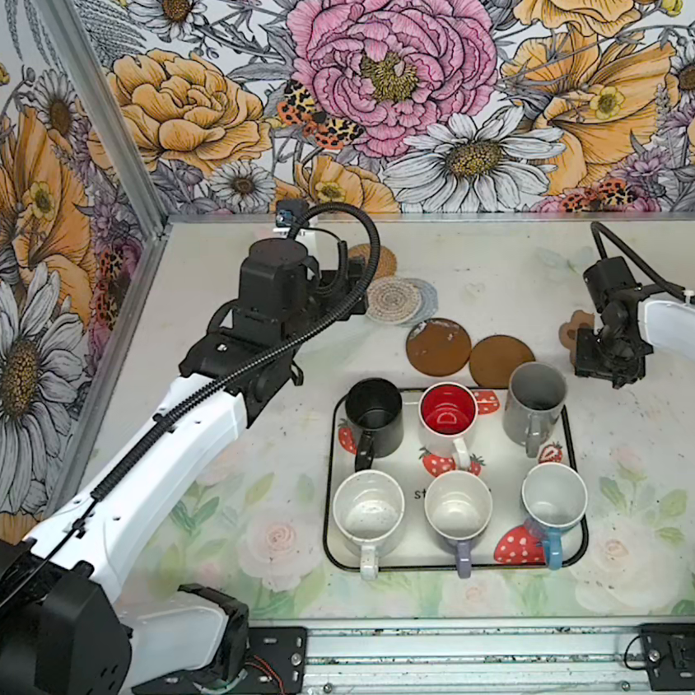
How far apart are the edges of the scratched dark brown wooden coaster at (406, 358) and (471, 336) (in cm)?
11.4
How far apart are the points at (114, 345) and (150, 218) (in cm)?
27.7
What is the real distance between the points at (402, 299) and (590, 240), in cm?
35.2
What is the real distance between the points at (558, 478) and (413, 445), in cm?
23.3
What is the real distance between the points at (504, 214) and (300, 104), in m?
0.468
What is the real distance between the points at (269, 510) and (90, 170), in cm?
64.2
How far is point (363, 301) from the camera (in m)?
0.744
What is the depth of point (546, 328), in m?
1.076
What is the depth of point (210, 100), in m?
1.087
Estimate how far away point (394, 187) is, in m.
1.235
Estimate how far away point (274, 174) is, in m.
1.211
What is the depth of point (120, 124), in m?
1.103
